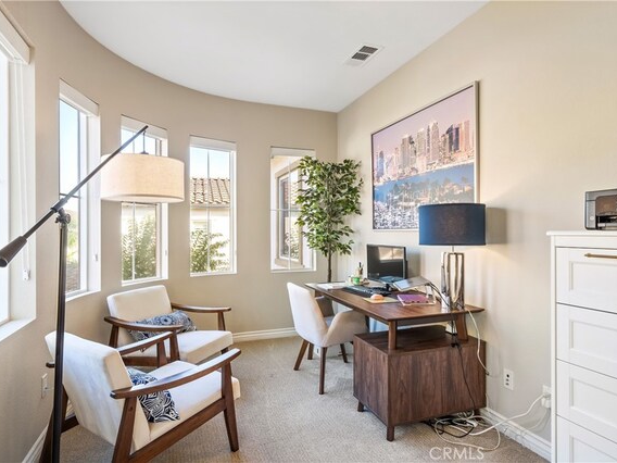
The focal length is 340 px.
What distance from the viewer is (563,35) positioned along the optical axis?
6.31ft

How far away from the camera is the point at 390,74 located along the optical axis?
3.42 metres

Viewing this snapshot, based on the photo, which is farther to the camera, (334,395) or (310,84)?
(310,84)

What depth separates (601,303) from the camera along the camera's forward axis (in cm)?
145

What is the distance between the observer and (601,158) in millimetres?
1750

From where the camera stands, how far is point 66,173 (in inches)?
103

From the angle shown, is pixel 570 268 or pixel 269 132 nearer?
pixel 570 268

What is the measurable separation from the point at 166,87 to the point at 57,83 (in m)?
1.39

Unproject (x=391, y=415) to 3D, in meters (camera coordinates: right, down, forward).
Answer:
(0.53, 1.16, 2.17)

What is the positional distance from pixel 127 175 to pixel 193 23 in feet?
4.22

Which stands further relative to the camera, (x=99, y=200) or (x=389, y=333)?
(x=99, y=200)

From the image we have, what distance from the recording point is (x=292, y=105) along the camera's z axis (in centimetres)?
430

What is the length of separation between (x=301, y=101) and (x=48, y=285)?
3.14 m

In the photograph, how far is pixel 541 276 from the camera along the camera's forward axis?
6.69ft

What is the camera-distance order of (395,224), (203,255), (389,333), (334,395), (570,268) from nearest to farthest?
(570,268), (389,333), (334,395), (395,224), (203,255)

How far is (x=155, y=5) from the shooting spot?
7.74 ft

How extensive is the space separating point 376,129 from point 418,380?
2512 millimetres

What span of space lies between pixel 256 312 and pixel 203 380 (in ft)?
6.82

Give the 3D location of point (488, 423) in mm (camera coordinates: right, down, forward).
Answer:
(1220, 1301, 2332)

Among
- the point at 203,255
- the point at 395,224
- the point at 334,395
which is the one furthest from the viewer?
the point at 203,255

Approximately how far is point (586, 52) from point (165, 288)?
3.69 metres

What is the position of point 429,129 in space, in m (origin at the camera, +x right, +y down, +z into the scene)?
(1.02, -0.85, 2.89)

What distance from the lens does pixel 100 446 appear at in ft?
7.05
